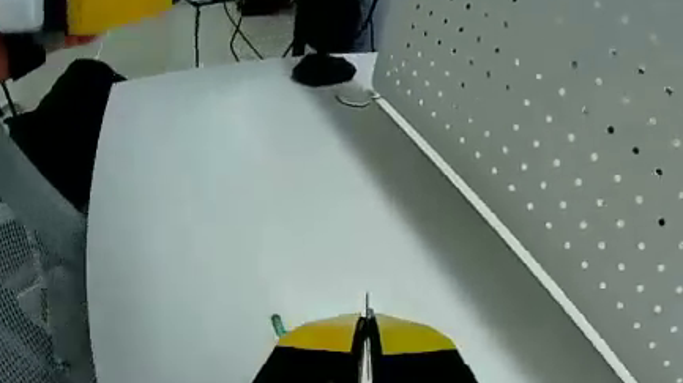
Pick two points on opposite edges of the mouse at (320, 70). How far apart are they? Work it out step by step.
Physical size ≈ 10.0 cm
Edges: (292, 70), (355, 70)
Size in the image = 355 − 292 = 63 px
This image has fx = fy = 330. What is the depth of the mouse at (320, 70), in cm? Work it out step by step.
Depth = focal length × physical size / size in the image = 330 × 10.0 / 63 = 52.4 cm
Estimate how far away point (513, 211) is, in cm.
29.4
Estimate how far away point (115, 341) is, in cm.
16.1
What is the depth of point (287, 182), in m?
0.322
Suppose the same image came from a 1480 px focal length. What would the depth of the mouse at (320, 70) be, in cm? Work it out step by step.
Depth = focal length × physical size / size in the image = 1480 × 10.0 / 63 = 234.9 cm
